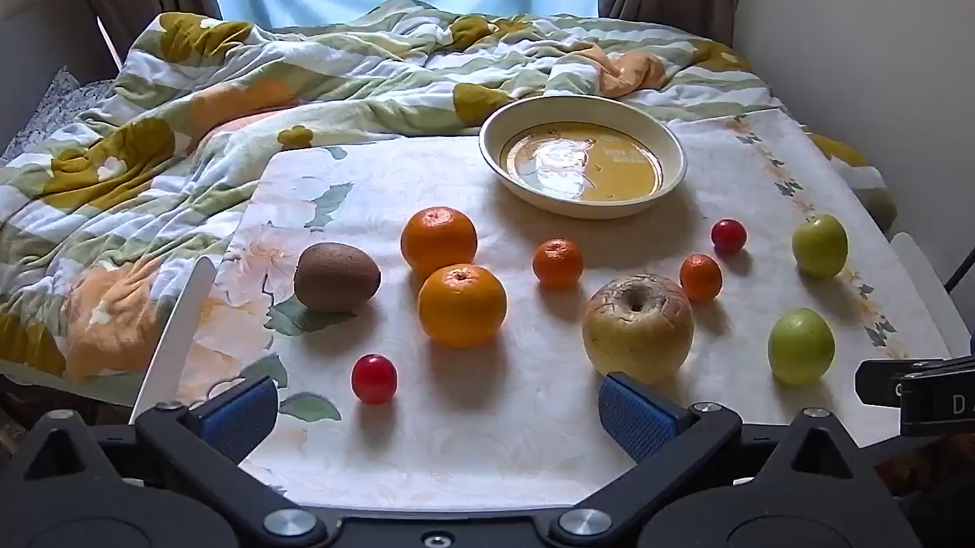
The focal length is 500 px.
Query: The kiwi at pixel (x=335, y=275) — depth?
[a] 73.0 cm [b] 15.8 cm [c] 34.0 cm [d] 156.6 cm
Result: [c] 34.0 cm
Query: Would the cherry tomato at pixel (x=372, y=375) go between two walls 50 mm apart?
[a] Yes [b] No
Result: [a] Yes
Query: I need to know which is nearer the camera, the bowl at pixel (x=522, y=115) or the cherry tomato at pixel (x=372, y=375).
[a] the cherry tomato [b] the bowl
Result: [a] the cherry tomato
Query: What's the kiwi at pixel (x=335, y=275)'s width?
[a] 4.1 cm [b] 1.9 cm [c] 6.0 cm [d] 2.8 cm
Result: [c] 6.0 cm
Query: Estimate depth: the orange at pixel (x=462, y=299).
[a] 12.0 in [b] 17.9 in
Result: [a] 12.0 in
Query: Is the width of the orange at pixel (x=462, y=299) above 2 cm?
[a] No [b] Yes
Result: [b] Yes
